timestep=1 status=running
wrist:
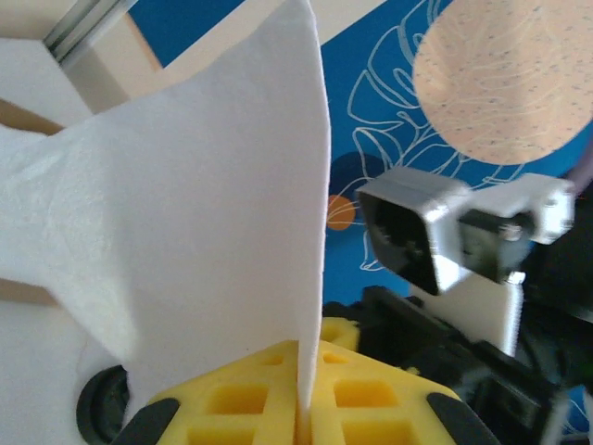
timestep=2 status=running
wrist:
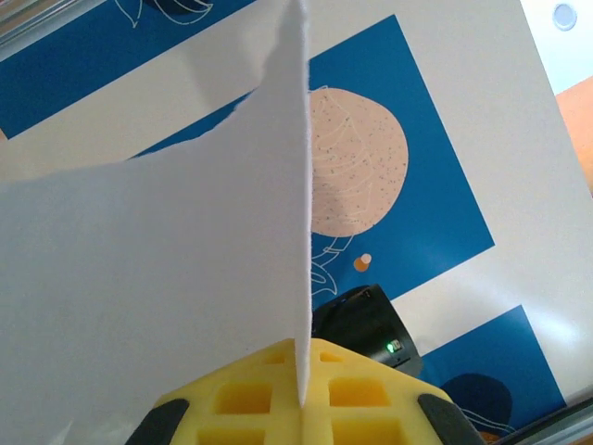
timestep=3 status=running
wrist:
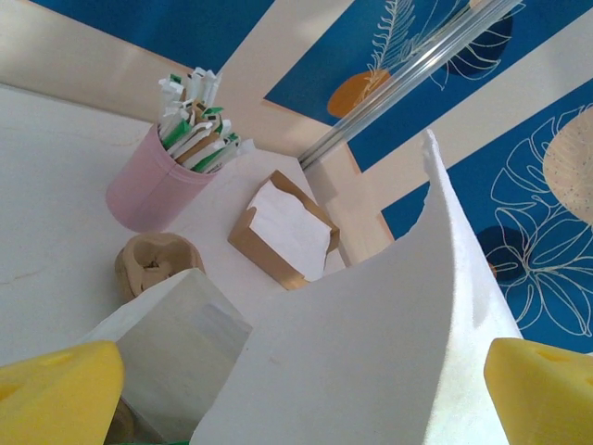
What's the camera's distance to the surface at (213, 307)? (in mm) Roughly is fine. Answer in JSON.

{"estimate_mm": 253}

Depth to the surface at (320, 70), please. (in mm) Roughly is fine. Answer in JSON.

{"estimate_mm": 739}

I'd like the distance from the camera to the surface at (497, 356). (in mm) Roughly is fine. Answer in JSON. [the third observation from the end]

{"estimate_mm": 139}

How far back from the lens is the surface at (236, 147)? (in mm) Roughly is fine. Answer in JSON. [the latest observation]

{"estimate_mm": 424}

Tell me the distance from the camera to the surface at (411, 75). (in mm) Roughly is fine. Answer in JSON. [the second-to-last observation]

{"estimate_mm": 574}

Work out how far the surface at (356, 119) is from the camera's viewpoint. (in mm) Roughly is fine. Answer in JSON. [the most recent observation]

{"estimate_mm": 915}

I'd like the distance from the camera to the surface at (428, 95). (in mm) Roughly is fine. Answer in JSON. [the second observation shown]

{"estimate_mm": 580}

